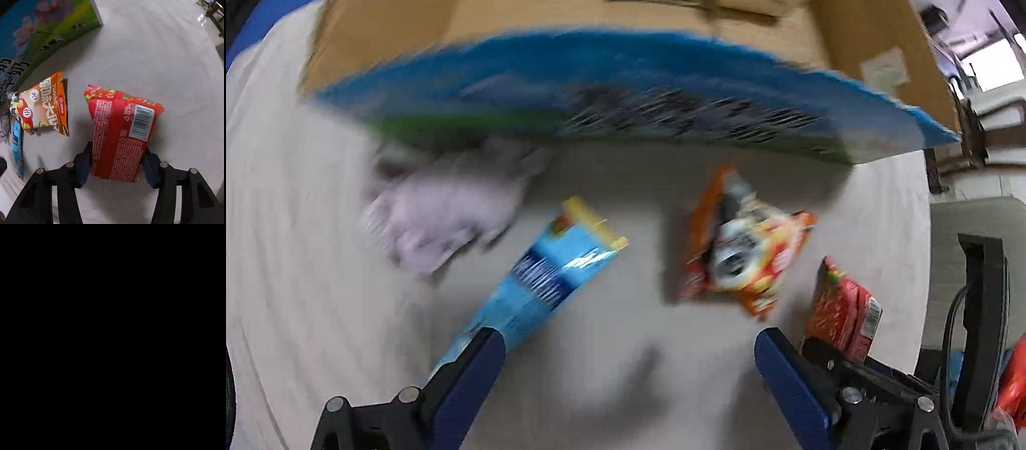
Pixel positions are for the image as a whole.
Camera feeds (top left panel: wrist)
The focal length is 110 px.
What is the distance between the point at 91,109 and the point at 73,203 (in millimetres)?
67

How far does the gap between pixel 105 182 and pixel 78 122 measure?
0.08 metres

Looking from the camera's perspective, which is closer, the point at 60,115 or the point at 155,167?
the point at 155,167

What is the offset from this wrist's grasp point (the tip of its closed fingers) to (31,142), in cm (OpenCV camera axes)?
(-13.5, 0.5, 0.1)

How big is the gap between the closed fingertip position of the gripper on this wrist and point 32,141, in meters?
0.13

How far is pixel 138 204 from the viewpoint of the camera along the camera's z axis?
115mm

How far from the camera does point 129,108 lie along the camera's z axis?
7.9cm

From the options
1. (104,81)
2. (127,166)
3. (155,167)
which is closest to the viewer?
(155,167)

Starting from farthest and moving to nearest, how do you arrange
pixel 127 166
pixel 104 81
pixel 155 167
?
pixel 104 81, pixel 127 166, pixel 155 167

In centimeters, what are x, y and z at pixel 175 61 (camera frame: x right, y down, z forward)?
(7.1, -5.9, 9.7)

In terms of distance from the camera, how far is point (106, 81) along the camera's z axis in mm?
111

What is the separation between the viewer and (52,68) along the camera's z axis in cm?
12.0

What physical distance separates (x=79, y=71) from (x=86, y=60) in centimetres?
1.6

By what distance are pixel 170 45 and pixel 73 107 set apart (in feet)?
0.45

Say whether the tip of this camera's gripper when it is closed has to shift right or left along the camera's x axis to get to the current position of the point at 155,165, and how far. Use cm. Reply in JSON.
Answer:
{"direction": "right", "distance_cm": 2.7}

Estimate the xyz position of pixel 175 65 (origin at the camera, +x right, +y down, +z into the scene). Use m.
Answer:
(0.072, -0.053, 0.097)

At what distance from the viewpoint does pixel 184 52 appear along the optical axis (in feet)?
0.31

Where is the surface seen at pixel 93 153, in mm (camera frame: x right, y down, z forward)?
(-17, 37, 90)

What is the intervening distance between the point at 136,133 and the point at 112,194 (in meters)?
0.11

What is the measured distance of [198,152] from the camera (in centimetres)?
9.9

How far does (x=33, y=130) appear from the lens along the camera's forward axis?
4.71 inches

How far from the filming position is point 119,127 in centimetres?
8.3

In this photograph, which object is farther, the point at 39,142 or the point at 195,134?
the point at 39,142

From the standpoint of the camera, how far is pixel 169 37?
94 millimetres

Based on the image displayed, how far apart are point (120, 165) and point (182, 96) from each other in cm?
9.9

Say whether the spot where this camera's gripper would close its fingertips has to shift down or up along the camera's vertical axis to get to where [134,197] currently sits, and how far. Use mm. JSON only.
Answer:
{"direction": "down", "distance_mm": 82}

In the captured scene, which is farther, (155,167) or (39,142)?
(39,142)
